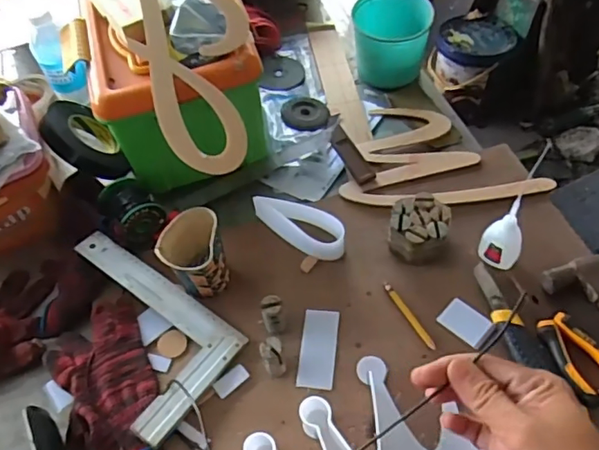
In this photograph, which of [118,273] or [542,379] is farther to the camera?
[118,273]

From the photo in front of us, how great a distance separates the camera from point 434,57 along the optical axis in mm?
1575

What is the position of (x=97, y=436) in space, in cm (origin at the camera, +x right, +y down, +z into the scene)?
(-21.2, 22.3, 56.3)

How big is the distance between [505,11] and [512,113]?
28.8 centimetres

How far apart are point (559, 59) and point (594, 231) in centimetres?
84.9

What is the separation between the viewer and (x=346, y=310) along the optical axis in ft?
2.065

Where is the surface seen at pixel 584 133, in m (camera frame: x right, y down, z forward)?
(0.828, -0.266, 1.550)

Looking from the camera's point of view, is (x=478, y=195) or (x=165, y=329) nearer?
(x=165, y=329)

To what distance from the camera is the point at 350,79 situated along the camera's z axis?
2.888ft

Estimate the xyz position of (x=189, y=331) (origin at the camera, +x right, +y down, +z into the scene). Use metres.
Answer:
(-0.127, 0.123, 0.620)

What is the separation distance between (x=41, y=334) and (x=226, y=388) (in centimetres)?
24.9

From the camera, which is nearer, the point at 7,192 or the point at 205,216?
the point at 205,216

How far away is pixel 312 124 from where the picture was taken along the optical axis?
0.825 m

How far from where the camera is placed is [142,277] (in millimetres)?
662

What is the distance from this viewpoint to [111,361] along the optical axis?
1.994ft

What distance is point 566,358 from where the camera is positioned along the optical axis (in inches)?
21.91

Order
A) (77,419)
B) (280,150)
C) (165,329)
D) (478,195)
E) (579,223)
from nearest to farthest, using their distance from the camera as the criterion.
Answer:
(77,419), (165,329), (478,195), (280,150), (579,223)

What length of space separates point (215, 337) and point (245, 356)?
4.1 centimetres

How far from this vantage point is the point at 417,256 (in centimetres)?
64.6

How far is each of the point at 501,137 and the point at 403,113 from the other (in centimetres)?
88.8

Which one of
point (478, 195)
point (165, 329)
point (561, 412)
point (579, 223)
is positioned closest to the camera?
point (561, 412)

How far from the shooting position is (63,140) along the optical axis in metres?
0.726

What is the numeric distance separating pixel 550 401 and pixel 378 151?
491 millimetres
